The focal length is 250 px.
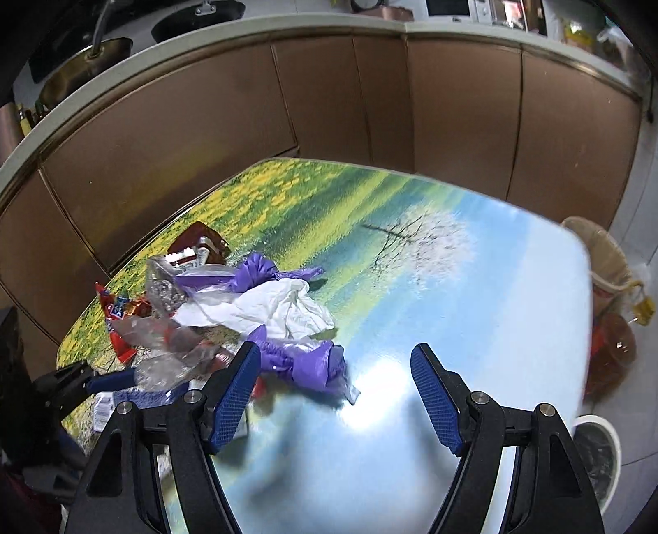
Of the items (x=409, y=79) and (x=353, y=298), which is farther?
(x=409, y=79)

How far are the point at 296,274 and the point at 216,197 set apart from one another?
1.002 ft

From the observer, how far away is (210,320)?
0.186 metres

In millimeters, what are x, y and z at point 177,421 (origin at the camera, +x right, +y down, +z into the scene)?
(-49, 44, 59)

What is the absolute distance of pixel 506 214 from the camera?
0.242m

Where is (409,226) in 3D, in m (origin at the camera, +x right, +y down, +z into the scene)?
(0.078, -0.056, 0.255)

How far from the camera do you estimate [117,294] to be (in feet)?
0.935

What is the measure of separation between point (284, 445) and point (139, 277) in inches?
12.83

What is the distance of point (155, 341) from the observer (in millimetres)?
150

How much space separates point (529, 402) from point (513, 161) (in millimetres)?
925

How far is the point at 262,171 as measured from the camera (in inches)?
17.27

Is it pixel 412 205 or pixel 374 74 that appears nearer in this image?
pixel 412 205

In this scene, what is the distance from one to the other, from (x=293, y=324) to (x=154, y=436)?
0.131 metres

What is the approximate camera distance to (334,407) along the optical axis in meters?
0.151

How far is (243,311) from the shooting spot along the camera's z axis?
7.49 inches

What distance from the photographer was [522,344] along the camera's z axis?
0.148m

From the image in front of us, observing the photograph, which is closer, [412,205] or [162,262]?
[162,262]

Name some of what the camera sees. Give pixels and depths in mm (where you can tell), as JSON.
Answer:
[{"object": "lined basket bin", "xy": [600, 255]}, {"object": "amber bottle", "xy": [612, 353]}, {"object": "white round tub", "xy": [608, 435]}, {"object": "purple bag", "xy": [304, 363], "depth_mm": 145}]
